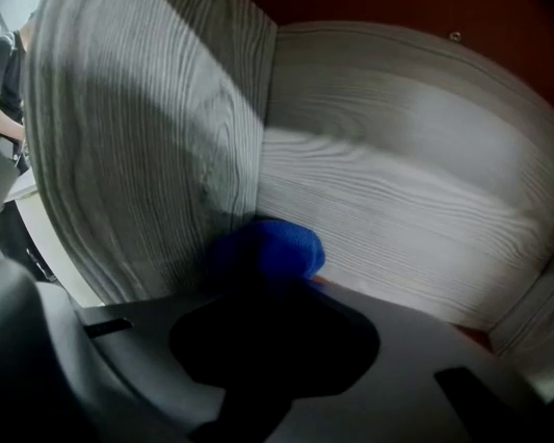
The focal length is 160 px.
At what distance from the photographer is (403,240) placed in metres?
0.098

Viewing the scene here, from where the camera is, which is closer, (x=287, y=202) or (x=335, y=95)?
(x=335, y=95)

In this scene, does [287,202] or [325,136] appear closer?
[325,136]

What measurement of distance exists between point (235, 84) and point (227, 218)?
10.3 cm

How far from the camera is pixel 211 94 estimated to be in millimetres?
72

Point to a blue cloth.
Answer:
[272,248]

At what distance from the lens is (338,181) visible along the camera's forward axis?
107 mm

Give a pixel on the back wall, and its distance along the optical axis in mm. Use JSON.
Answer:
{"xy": [417, 181], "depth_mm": 79}

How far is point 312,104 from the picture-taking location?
3.64 inches

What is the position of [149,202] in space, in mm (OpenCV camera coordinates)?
(-71, -9, 73)

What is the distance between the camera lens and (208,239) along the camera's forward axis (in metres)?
0.123

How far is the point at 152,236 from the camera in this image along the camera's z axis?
82 millimetres

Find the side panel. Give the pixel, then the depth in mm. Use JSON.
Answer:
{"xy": [148, 151], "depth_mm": 61}

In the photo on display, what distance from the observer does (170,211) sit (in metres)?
0.087

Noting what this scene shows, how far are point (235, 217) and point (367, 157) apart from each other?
0.117 metres

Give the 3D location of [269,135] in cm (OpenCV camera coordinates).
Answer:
(-0.6, -7.2, 11.9)

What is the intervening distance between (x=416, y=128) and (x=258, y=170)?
125 millimetres

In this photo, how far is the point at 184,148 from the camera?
7.7cm

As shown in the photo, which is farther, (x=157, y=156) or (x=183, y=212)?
(x=183, y=212)
